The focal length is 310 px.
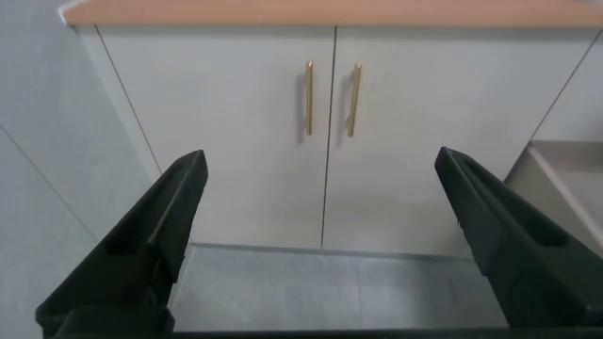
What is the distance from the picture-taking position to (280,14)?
1.626ft

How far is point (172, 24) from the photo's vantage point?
50.4 centimetres

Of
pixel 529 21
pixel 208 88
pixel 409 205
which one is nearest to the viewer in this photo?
pixel 529 21

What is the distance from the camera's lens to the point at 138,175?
2.441 ft

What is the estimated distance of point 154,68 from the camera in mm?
575

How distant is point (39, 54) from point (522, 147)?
0.907m

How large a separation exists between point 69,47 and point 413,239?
0.935 m

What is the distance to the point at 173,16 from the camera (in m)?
0.500

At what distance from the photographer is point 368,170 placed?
733mm

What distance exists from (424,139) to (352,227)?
1.162 ft

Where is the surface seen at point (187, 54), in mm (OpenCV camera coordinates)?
(-204, -218, 550)

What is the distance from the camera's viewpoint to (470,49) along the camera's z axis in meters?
0.513

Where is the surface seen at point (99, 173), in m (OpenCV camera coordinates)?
(-0.403, -0.003, 0.609)

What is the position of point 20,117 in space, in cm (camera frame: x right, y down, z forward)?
(-40.9, -8.4, 44.1)

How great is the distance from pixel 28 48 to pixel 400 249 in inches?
38.53

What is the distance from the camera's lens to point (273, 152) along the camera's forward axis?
0.711 meters

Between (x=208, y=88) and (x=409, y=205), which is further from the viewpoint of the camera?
(x=409, y=205)

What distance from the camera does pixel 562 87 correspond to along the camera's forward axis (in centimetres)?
55.4

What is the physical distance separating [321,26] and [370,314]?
2.715 ft

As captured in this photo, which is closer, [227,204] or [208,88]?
[208,88]

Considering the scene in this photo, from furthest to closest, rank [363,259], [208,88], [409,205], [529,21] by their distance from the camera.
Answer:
[363,259] > [409,205] > [208,88] > [529,21]

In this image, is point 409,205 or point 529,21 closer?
point 529,21

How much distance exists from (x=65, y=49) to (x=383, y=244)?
35.30 inches
